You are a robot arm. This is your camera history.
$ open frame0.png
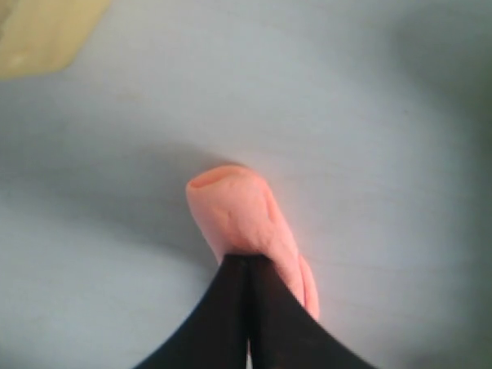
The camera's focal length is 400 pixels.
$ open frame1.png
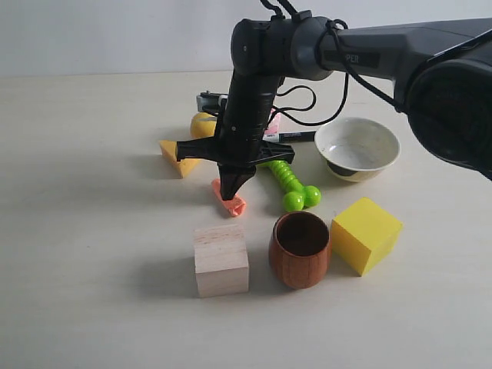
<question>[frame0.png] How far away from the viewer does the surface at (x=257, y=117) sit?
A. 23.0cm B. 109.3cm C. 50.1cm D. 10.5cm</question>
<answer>D. 10.5cm</answer>
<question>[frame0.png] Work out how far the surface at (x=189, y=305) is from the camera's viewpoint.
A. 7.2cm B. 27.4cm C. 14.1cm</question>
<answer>C. 14.1cm</answer>
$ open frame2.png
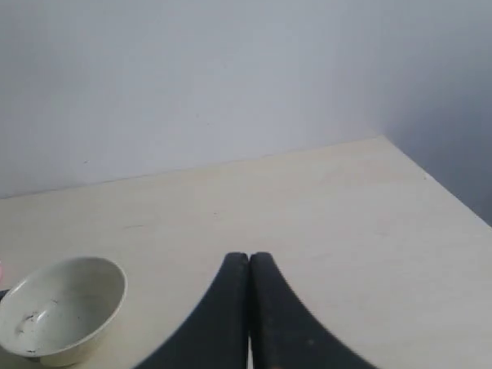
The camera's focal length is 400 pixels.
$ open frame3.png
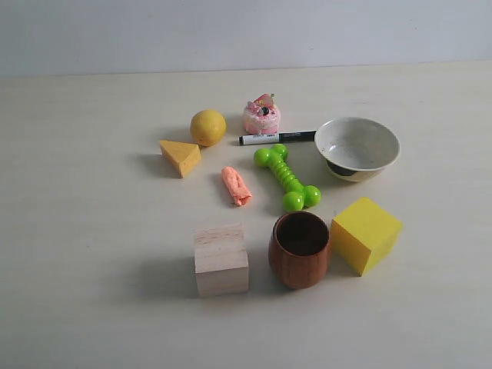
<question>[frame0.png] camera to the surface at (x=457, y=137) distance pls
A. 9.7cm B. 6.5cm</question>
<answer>A. 9.7cm</answer>
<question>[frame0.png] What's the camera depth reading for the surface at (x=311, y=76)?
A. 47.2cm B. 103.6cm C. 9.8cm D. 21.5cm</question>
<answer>C. 9.8cm</answer>
